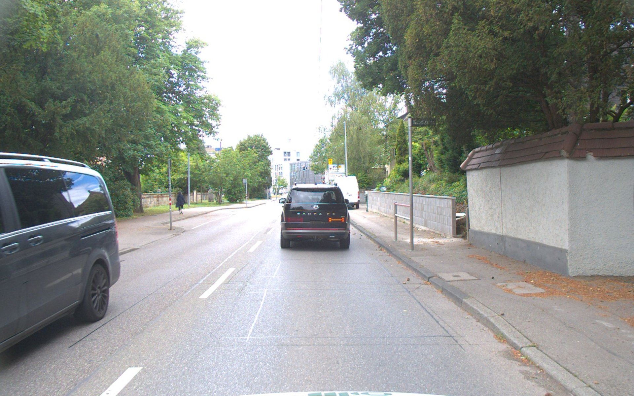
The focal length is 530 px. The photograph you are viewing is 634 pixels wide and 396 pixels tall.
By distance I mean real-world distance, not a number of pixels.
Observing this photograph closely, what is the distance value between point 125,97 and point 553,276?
18.9 metres

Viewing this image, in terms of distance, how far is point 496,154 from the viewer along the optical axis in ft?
37.6

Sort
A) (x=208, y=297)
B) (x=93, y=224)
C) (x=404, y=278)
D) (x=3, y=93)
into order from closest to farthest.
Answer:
(x=93, y=224) → (x=208, y=297) → (x=404, y=278) → (x=3, y=93)

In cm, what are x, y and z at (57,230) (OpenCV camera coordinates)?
(-267, 35, 537)

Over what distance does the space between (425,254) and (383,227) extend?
26.8ft

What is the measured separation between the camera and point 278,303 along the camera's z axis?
6991mm

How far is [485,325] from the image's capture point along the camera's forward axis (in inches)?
231

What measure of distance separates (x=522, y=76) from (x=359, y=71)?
10519 millimetres

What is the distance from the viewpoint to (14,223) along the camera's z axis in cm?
437

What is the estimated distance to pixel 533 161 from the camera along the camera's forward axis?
9611mm

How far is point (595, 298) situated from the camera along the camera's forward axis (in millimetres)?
6532

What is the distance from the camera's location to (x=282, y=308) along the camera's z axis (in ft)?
22.0

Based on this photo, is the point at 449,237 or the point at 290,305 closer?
the point at 290,305

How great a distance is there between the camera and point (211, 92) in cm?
4123

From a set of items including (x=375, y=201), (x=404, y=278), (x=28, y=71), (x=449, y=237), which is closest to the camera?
(x=404, y=278)

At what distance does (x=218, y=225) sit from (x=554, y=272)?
17955mm

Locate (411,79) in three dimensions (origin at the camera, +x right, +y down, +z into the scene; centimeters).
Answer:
(154, -189, 918)

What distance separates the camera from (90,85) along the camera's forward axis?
829 inches

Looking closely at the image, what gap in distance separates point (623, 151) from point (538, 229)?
2087 mm

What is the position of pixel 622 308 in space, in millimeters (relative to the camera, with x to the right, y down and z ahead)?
(3364, 1219, 5978)

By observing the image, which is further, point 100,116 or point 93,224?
point 100,116

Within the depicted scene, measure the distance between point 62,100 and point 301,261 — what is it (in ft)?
58.1

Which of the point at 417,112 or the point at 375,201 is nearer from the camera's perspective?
the point at 417,112
